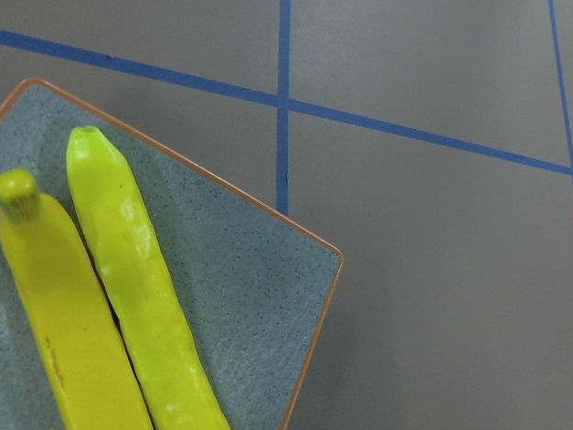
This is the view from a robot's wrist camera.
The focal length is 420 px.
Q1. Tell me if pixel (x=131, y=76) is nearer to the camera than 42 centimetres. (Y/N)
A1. Y

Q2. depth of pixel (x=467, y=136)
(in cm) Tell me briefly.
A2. That's 44.7 centimetres.

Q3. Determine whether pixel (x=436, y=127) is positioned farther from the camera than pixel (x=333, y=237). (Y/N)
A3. Y

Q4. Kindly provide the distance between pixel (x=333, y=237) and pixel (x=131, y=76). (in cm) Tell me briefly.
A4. approx 19.6 centimetres

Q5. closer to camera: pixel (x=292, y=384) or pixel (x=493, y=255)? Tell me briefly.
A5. Pixel (x=292, y=384) is closest.

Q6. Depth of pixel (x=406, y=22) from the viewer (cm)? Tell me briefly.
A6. The depth is 43.3 centimetres.

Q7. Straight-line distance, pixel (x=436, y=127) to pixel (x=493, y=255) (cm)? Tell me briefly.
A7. They're about 14.4 centimetres apart.

